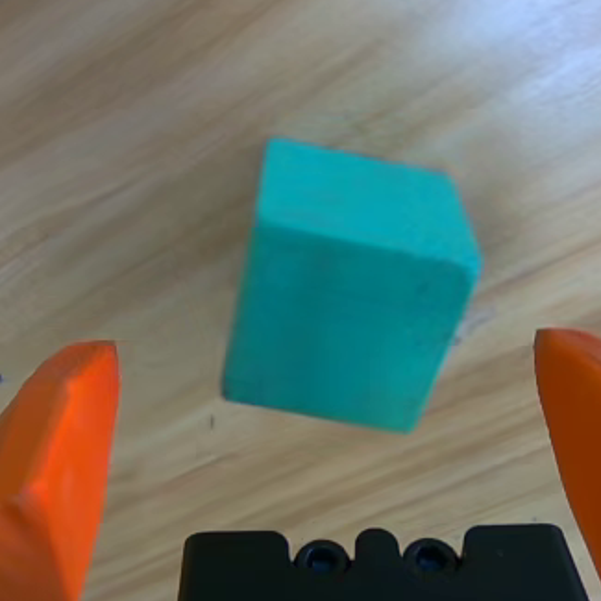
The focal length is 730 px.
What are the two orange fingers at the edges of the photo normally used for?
Gripping and holding objects
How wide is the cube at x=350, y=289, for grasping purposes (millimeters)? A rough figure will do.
40
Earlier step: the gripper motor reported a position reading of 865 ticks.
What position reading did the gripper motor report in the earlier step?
865 ticks
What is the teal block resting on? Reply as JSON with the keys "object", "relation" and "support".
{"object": "teal block", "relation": "on", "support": "wood-grain surface"}
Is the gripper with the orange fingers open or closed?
The gripper is open.
